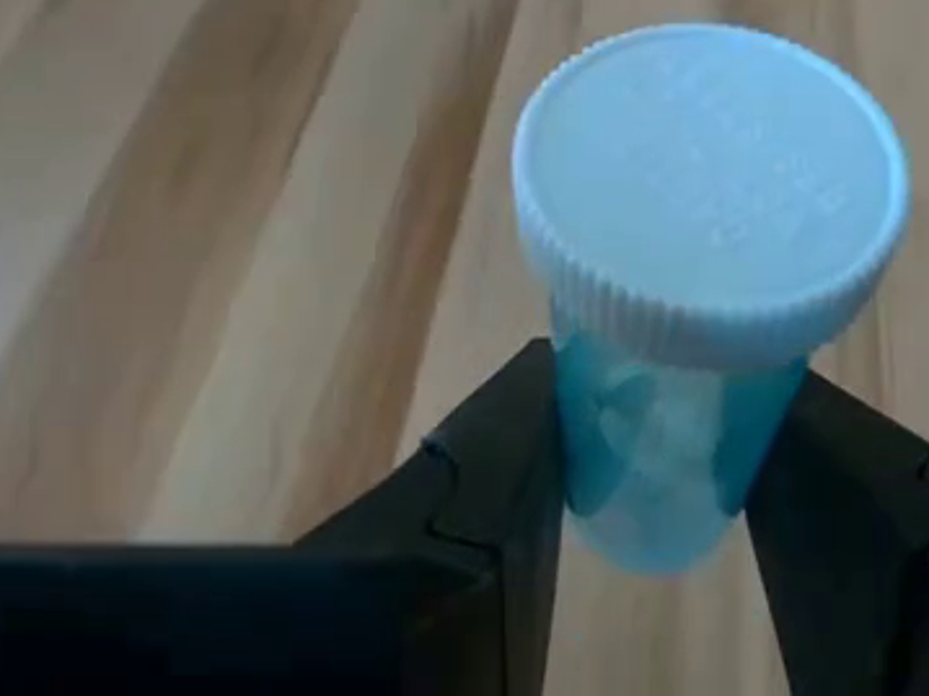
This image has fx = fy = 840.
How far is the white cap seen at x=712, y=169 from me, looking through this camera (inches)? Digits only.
2.4
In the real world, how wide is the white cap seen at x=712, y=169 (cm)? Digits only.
2.8
